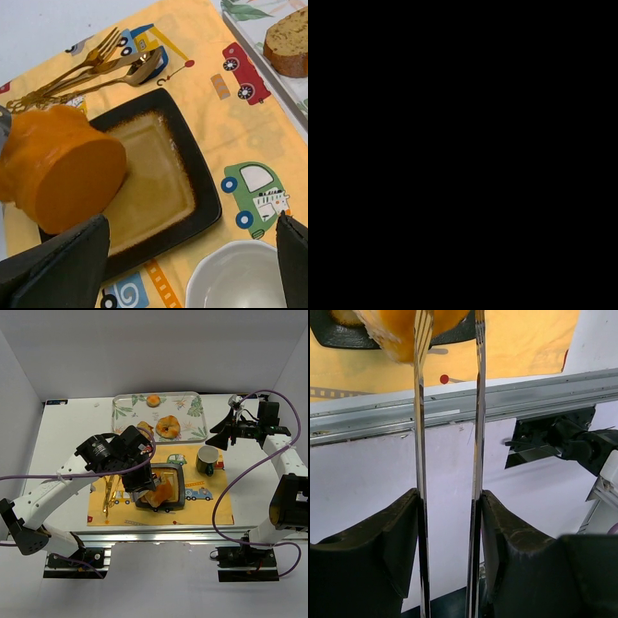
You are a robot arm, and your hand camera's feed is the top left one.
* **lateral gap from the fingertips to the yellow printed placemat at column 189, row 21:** 2.3 centimeters left
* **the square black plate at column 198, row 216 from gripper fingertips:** 21.3 centimeters
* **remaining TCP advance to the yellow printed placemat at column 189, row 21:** 42.0 centimeters
